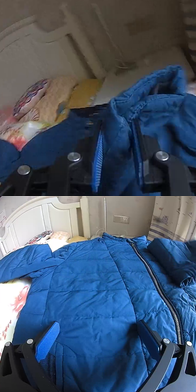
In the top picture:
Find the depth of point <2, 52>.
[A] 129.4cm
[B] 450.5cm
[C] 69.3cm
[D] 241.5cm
[A]
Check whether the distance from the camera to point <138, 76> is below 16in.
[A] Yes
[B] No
[B]
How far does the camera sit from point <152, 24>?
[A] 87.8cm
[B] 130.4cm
[A]
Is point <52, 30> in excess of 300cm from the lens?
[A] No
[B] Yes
[A]
